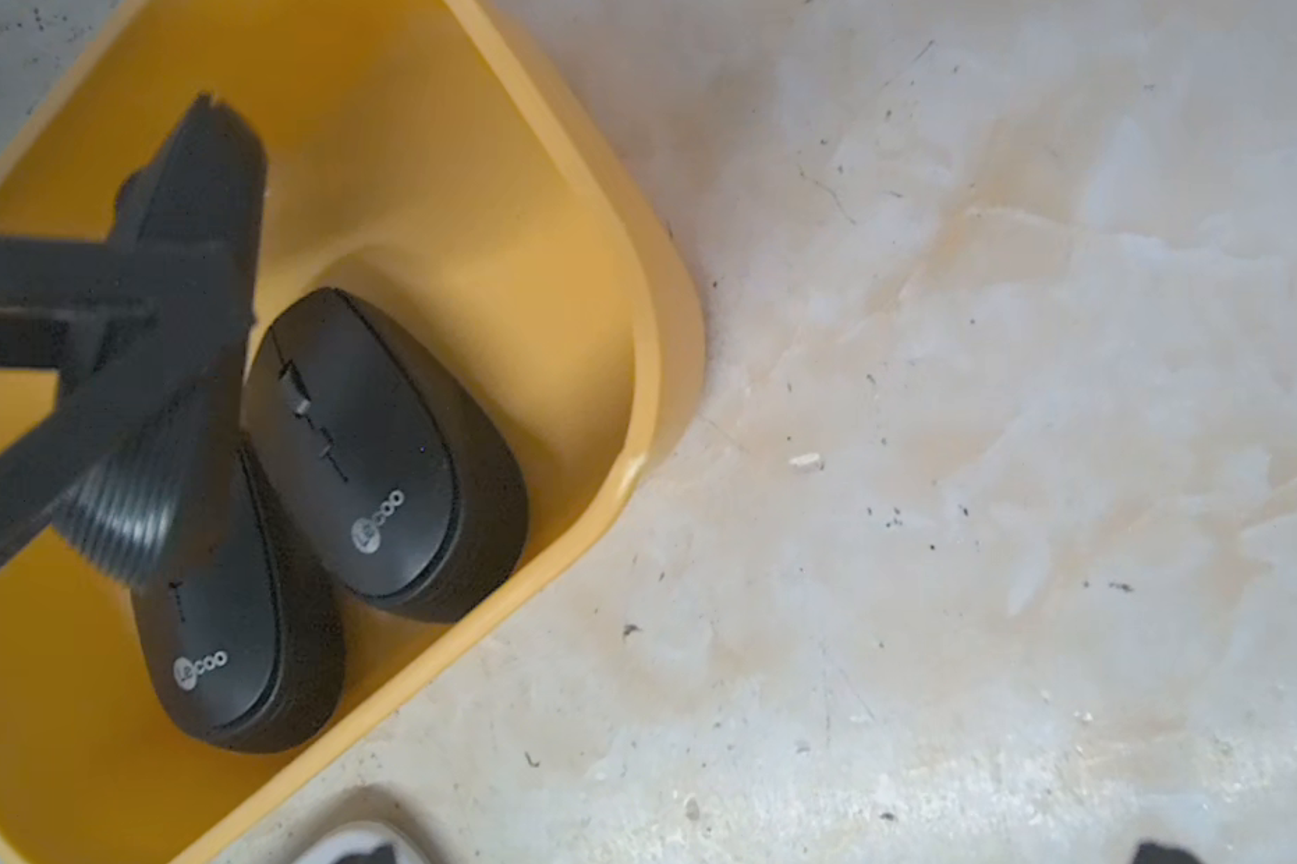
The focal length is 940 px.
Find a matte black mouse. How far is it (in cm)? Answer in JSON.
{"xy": [383, 457], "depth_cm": 24.8}
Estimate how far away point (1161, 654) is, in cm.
22.6
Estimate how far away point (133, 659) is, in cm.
28.8
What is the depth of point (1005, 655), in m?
0.236
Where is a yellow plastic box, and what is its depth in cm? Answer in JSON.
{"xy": [457, 202], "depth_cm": 27.0}
